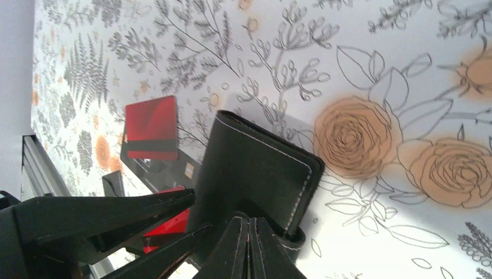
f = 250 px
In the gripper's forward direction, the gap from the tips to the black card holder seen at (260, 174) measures 1.6 inches.
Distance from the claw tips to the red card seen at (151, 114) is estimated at 6.7 inches.
